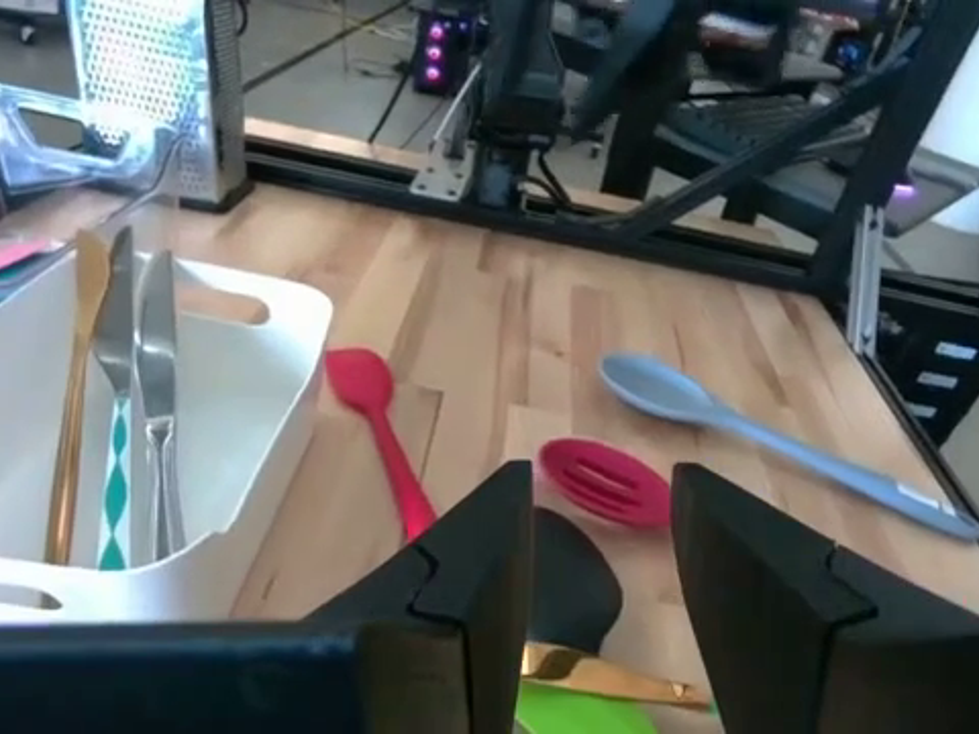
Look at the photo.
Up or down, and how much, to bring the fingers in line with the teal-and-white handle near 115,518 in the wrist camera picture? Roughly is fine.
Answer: 0.10 m down
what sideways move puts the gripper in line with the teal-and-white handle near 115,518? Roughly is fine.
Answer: 0.19 m to the left
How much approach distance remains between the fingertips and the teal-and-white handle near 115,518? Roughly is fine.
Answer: Approx. 0.14 m
